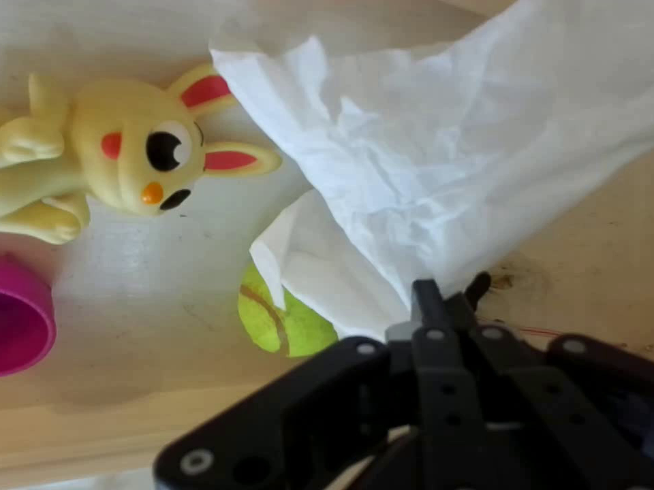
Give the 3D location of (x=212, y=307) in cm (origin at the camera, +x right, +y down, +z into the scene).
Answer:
(-7.1, 3.9, 31.2)

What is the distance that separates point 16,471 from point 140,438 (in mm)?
66

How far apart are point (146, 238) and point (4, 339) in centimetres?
8.6

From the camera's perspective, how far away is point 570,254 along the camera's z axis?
0.384m

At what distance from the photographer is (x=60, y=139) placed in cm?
18.7

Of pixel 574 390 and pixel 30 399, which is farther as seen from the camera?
pixel 30 399

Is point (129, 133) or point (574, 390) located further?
point (129, 133)

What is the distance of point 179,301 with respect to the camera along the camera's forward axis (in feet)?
0.992

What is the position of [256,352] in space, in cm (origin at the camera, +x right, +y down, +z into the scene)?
(-4.9, 7.5, 34.9)

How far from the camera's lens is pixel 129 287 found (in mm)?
285

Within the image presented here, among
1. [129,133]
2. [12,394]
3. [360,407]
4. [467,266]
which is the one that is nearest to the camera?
[360,407]

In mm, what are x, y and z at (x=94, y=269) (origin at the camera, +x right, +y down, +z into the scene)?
(-123, 13, 272)

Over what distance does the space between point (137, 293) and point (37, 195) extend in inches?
4.11

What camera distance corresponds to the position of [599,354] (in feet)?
0.356

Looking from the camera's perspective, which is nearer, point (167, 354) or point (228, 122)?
point (228, 122)

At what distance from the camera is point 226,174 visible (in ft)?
0.812

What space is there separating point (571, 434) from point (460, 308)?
0.219 ft

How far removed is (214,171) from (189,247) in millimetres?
55

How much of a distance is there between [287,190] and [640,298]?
0.378 m

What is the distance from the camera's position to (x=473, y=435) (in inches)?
3.20

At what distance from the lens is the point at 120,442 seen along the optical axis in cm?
31.2

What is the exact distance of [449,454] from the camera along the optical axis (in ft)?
0.252

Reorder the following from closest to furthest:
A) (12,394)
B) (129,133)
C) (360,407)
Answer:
1. (360,407)
2. (129,133)
3. (12,394)
